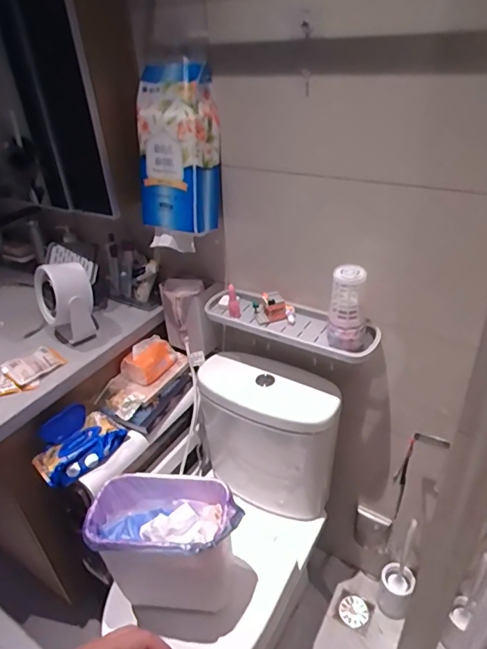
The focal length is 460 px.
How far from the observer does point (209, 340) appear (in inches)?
50.08

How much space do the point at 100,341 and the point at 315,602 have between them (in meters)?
1.008

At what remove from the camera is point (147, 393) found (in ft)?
3.895

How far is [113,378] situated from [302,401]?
0.515 metres

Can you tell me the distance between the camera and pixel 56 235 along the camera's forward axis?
1.461m

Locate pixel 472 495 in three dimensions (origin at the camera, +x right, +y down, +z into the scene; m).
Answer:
(0.663, 0.493, 1.327)

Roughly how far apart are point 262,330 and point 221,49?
58.8cm

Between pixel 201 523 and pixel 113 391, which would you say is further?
pixel 113 391

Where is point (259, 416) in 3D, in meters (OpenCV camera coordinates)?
(0.034, 0.204, 1.016)

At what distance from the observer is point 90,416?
109.5cm

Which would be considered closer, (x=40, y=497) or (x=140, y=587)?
(x=140, y=587)

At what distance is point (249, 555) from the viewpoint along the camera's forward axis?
1.097 meters

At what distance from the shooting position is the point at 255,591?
1021mm

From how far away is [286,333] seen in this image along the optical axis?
1.061 metres

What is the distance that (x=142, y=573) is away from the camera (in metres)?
0.961

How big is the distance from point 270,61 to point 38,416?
0.918 metres

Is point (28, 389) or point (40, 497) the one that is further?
point (40, 497)

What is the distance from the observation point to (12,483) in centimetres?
149.7

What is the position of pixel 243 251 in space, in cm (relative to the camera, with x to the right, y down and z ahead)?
(-0.1, -24.2, 152.0)

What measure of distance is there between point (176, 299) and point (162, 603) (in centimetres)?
68.2

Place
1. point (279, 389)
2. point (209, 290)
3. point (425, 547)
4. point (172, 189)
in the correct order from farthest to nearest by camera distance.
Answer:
point (425, 547)
point (209, 290)
point (279, 389)
point (172, 189)

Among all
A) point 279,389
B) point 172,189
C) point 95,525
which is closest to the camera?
point 95,525

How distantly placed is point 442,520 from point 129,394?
0.972m
